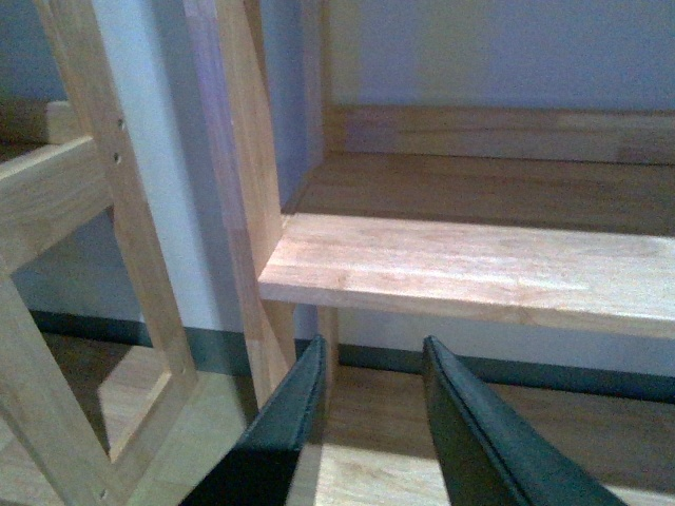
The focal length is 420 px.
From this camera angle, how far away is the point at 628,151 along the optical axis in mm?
468

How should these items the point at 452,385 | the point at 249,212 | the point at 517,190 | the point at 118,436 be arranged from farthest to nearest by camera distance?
the point at 118,436 → the point at 517,190 → the point at 249,212 → the point at 452,385

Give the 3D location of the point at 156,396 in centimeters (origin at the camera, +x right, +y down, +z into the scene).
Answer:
(-29.4, 22.8, 67.8)

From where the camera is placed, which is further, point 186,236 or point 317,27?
point 186,236

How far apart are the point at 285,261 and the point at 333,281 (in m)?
0.045

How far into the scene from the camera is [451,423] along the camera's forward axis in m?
0.078

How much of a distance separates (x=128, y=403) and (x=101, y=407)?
41mm

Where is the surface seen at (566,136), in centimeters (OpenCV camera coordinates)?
(25.9, -13.6, 47.0)

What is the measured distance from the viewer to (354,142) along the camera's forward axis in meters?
0.516

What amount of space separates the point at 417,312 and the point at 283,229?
13.8 cm

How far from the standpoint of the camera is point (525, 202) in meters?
0.399

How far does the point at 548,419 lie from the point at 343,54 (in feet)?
1.969

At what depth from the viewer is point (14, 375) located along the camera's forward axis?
41.6 centimetres

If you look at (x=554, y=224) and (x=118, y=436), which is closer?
(x=554, y=224)

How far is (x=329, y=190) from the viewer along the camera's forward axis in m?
0.430

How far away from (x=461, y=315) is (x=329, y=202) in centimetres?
17.9

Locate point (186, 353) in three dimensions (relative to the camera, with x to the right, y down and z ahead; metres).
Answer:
(-0.272, 0.174, 0.752)

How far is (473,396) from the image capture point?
0.251 feet

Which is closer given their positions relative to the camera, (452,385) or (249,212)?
(452,385)

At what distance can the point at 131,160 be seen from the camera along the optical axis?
55.5 cm

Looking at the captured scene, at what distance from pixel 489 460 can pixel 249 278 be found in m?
0.247

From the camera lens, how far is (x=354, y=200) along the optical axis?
40.9 centimetres

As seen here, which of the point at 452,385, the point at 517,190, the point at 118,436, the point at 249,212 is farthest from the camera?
the point at 118,436
